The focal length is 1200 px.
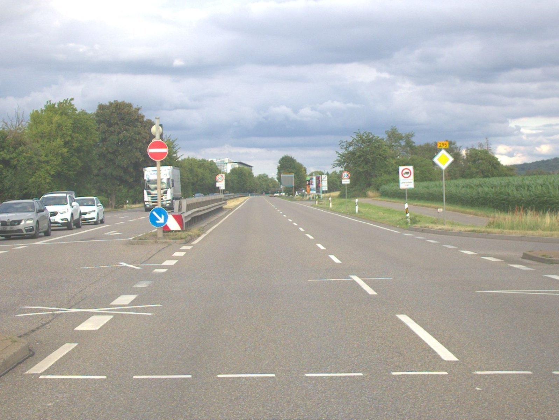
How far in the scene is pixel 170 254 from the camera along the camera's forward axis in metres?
28.3

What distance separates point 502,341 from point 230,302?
5185 millimetres

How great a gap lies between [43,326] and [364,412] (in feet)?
20.1

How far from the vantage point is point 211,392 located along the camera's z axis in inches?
356

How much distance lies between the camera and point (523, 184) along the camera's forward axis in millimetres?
70943

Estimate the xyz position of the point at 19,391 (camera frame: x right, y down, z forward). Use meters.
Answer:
(-1.97, 1.37, 9.07)

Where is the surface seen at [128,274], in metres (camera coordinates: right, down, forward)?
(-2.75, 1.17, 21.73)

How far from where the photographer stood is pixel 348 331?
13.1 metres

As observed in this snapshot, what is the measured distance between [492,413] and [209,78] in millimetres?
27291

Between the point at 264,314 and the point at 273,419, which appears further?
the point at 264,314

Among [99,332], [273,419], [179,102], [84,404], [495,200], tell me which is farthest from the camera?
[495,200]

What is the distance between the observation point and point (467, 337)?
491 inches

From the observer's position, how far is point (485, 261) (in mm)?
26288

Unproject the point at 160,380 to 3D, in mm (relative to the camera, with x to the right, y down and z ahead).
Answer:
(-964, 1368, 9702)

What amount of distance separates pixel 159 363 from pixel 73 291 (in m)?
8.11

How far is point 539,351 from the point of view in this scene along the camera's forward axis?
37.7ft

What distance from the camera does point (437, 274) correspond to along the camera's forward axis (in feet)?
71.8

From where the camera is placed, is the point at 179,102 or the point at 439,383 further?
the point at 179,102

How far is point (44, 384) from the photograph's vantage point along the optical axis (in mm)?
9426

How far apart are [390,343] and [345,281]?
8456 millimetres

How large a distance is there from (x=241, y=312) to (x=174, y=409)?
6.74 m

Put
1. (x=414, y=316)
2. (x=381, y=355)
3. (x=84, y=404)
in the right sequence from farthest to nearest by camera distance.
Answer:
(x=414, y=316), (x=381, y=355), (x=84, y=404)

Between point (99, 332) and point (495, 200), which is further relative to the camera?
point (495, 200)
